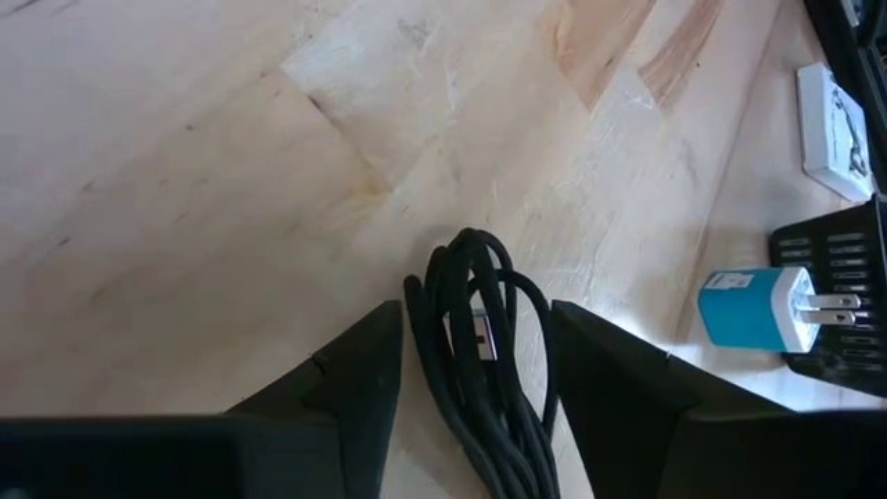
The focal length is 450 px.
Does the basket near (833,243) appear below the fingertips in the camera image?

No.

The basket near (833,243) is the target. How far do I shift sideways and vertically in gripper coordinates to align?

207 mm to the right; 30 mm down.

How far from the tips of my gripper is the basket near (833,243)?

Approximately 249 mm.

